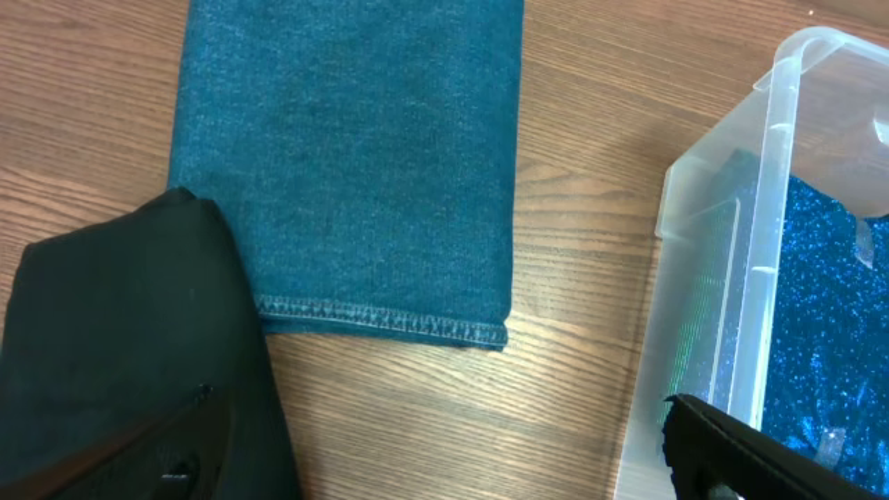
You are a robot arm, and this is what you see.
Question: In the gripper's camera frame: up or down to point at the sparkly cloth at x=825, y=417?
(1) up
(2) down
Answer: (2)

Question: Which way is the sparkly cloth at x=825, y=417 from the gripper, left or right?
(1) left
(2) right
Answer: (2)

Question: Looking at the image, is the blue cloth at x=347, y=109 situated on the gripper's left or right?
(1) left
(2) right
Answer: (1)

Question: In the wrist image, what vertical offset does the blue cloth at x=347, y=109 have from the end effector's pointing axis?
(1) up: 27 millimetres
(2) down: 27 millimetres
Answer: (1)

Question: Current distance from fingertips to the black cloth at x=134, y=320?
(1) 210 millimetres
(2) 333 millimetres
Answer: (1)

Question: How far to go forward till I'm level with the sparkly cloth at x=825, y=417?
(1) 251 millimetres
(2) 74 millimetres
(3) 136 millimetres
Answer: (3)

Question: Please report the distance between the lens and the blue cloth at x=347, y=109.
(1) 290 millimetres
(2) 464 millimetres
Answer: (1)

